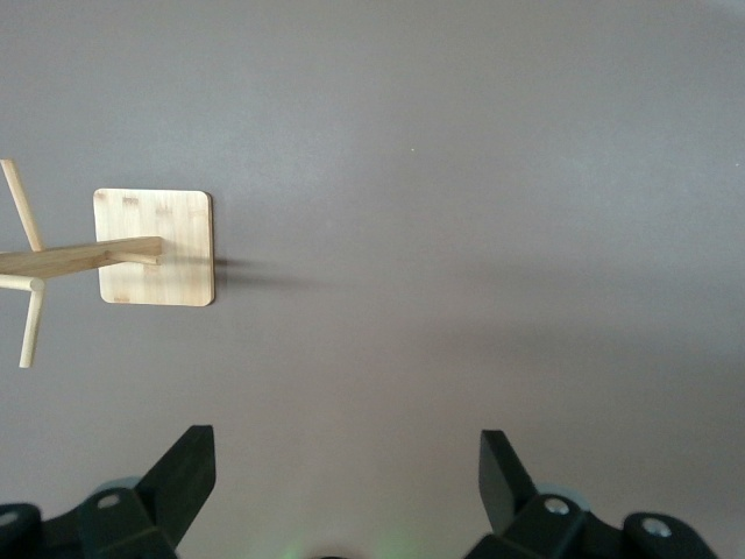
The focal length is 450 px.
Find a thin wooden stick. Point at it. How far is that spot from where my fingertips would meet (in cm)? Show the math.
Where the fingertips would meet: at (347, 455), depth ≈ 16.4 cm
Thin wooden stick: at (8, 165), depth ≈ 39.2 cm
Forward = object depth − fingertip depth = 39.2 − 16.4 = 22.8 cm
Right of the fingertips ≈ -31.1 cm
Down from the fingertips ≈ -16.6 cm
Straight-line distance = √(forward² + right² + down²) = √(22.8² + (-31.1)² + (-16.6)²) = 42.0 cm
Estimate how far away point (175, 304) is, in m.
0.633
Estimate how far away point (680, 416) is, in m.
0.655
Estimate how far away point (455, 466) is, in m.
0.675
